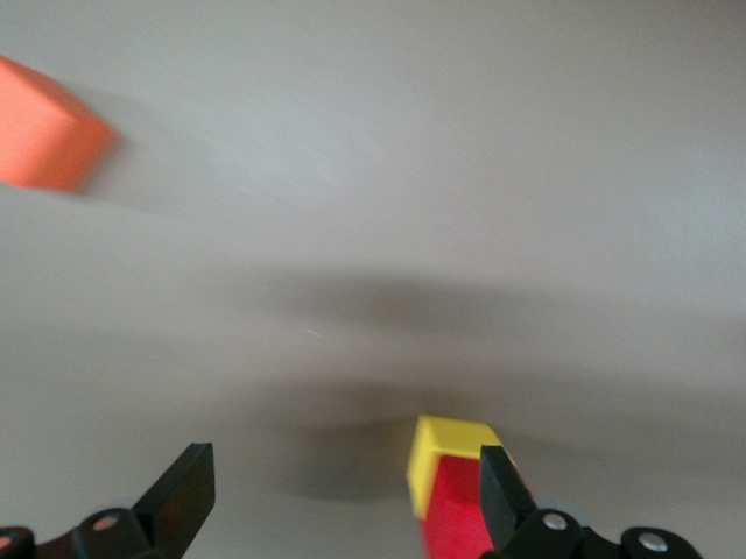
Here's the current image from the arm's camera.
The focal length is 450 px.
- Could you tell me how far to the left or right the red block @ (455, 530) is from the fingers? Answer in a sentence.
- In the left-right direction, the red block @ (455, 530) is displaced from the claw by 5.1 centimetres to the right.
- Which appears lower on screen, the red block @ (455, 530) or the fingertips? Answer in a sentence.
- In the image, the red block @ (455, 530) appears lower than the fingertips.
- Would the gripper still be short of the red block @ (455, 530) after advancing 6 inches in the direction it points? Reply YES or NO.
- NO
